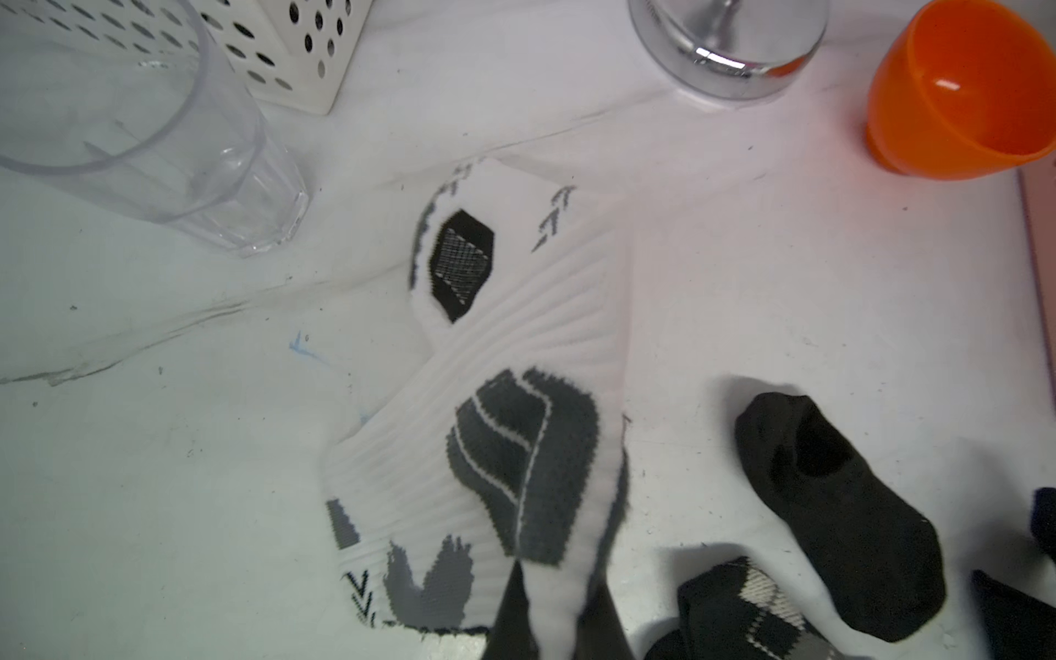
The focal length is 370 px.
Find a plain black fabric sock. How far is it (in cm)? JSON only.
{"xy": [867, 539], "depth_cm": 20.9}
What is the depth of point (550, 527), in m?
0.064
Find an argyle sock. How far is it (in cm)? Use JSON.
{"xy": [738, 617], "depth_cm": 18.7}
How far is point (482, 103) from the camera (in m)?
0.238
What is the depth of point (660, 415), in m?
0.218
